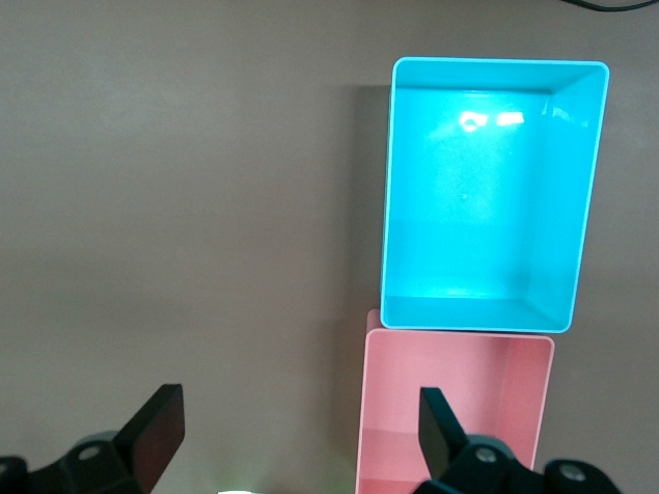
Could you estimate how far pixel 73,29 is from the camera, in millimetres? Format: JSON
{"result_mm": 533}
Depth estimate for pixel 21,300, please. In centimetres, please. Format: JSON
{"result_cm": 61.5}
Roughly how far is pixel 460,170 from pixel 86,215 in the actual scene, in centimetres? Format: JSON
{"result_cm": 54.1}
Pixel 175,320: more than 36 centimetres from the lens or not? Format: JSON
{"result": true}
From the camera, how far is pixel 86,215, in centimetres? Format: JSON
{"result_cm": 58.5}
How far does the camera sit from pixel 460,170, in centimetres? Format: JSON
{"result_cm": 55.8}
